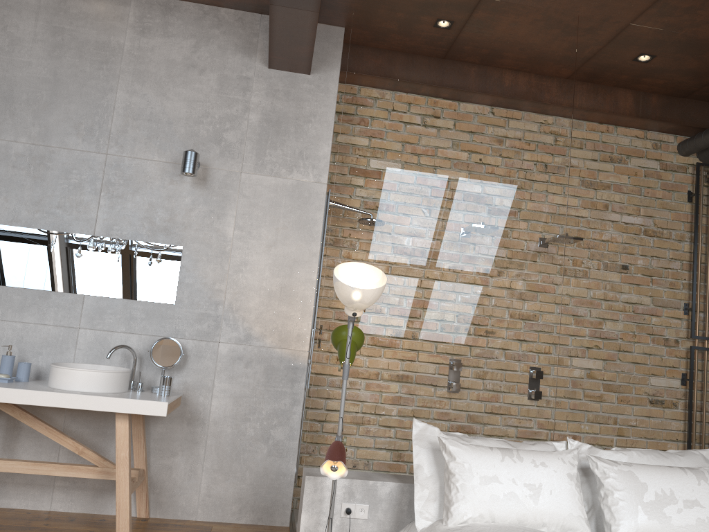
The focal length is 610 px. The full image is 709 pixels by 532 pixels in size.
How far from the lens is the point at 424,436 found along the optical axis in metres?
3.16

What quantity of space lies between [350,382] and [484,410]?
2.57 feet

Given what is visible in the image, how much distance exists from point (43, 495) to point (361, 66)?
10.5 ft

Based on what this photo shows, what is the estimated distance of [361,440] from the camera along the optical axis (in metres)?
3.38

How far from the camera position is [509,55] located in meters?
3.76

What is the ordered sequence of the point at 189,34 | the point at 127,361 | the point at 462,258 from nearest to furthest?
the point at 462,258
the point at 127,361
the point at 189,34

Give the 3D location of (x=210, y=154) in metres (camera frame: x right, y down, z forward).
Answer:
(-0.96, -0.74, 4.08)

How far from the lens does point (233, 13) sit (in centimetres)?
421

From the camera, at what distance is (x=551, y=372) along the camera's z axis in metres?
3.57

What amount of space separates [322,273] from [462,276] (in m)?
1.29

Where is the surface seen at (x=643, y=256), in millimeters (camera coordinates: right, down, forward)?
(1755, -57, 3728)

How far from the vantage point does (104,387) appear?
3.42 meters

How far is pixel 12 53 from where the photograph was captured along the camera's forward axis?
13.1 ft

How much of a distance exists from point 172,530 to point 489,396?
2.00m

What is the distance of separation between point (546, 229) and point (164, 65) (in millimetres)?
2701

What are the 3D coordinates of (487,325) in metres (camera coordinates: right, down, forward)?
(0.77, 0.34, 3.55)

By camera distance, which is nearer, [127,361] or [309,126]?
[127,361]

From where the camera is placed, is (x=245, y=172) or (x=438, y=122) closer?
(x=438, y=122)

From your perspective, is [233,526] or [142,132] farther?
[142,132]

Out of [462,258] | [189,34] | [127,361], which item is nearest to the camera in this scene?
[462,258]

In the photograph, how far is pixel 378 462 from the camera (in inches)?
133

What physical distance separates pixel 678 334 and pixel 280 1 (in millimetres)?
3063

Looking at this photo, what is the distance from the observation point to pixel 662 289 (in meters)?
3.72
